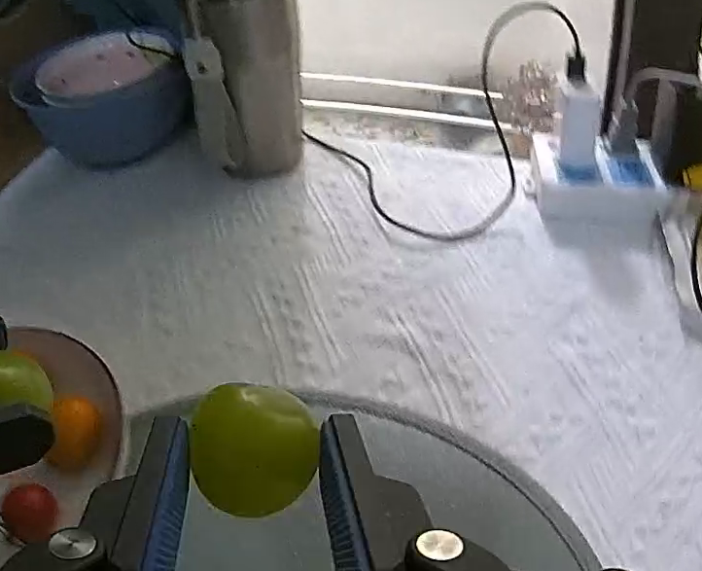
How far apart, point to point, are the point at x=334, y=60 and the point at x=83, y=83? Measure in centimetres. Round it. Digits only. 156
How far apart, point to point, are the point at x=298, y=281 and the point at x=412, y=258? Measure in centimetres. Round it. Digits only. 7
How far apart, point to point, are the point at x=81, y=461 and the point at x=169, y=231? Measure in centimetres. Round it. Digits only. 20
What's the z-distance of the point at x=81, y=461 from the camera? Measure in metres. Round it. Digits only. 0.25
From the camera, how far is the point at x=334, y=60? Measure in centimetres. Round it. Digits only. 191
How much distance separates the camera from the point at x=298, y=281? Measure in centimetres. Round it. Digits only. 37
